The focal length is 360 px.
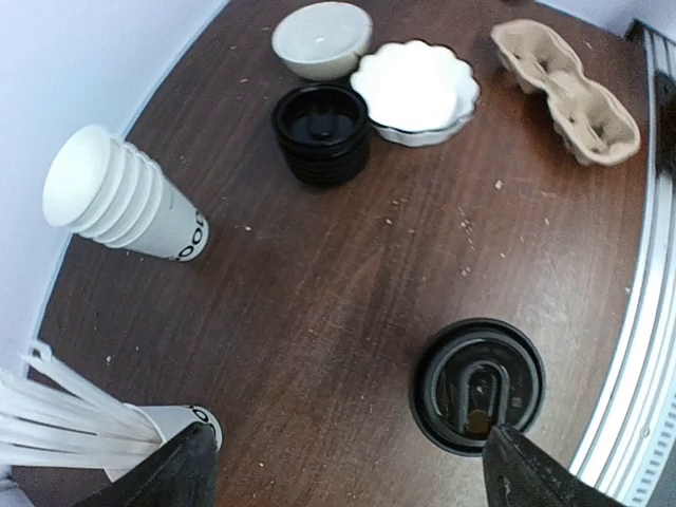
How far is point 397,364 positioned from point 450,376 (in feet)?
0.42

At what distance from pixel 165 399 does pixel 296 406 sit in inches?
6.27

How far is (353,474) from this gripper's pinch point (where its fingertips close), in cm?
25.8

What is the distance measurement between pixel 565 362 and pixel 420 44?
37.9 centimetres

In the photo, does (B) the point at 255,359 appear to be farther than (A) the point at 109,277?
No

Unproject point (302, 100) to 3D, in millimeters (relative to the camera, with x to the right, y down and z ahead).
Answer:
(-44, -158, 318)

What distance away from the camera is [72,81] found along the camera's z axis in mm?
351

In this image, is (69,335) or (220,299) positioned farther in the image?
(69,335)

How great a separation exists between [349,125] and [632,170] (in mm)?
342

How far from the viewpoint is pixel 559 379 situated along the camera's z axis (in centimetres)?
29.1

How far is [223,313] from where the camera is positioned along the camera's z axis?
14.19 inches

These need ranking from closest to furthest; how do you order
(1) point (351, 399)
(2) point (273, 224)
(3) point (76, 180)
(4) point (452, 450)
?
1. (4) point (452, 450)
2. (3) point (76, 180)
3. (1) point (351, 399)
4. (2) point (273, 224)

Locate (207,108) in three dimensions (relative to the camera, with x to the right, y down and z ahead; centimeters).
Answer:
(-19.3, -21.5, 43.4)

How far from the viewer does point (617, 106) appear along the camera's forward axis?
299 mm

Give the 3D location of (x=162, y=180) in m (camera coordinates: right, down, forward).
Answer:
(-0.167, -0.075, 0.284)

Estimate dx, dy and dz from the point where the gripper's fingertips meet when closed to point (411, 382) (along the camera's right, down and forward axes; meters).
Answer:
(0.039, 0.021, 0.118)

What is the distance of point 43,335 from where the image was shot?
401 millimetres

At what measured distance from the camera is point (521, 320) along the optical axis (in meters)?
0.31

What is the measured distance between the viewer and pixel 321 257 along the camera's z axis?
0.36 meters

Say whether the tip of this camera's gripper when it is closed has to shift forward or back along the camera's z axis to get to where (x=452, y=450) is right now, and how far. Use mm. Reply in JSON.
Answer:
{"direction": "forward", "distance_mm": 97}

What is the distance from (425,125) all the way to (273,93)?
7.99 inches

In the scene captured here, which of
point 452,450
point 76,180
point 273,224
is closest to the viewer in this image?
point 452,450

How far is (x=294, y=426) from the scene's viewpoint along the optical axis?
1.057ft

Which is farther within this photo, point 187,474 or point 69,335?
point 69,335

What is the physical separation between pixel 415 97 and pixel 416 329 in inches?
10.11

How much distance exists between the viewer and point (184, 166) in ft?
1.36

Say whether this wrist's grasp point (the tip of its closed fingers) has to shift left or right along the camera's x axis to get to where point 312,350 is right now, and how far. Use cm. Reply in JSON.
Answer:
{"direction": "left", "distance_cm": 3.5}
